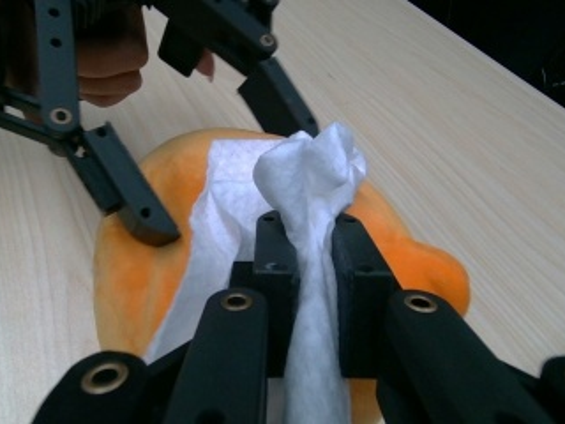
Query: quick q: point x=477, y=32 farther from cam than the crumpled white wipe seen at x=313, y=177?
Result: Yep.
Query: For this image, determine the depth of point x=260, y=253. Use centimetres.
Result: 8.1 centimetres.
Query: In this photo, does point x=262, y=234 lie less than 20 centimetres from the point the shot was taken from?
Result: Yep.
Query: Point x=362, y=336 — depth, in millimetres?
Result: 75 millimetres.
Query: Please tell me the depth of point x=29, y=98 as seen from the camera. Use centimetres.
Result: 11.8 centimetres.
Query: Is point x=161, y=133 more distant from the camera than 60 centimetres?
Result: Nope.
